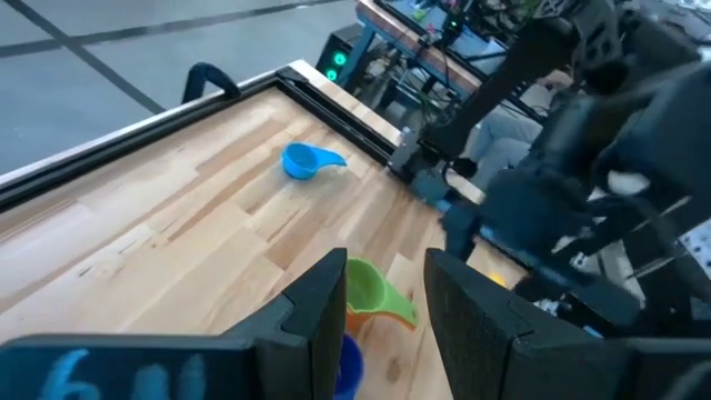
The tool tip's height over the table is 34.8 centimeters.
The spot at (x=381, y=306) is 5.9 centimeters above the table.
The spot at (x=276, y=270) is 0.0 centimeters above the table.
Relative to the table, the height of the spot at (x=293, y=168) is 2.0 centimeters.
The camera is 42.4 centimeters above the table.
